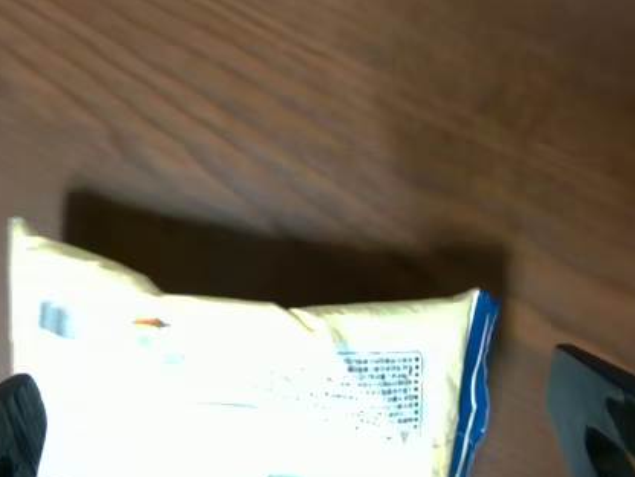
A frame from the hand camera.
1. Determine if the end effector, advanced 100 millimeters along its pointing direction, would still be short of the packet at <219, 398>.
No.
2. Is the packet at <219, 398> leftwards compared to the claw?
Yes.
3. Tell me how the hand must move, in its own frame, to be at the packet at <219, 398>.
Left by 24 millimeters / down by 77 millimeters / forward by 81 millimeters.
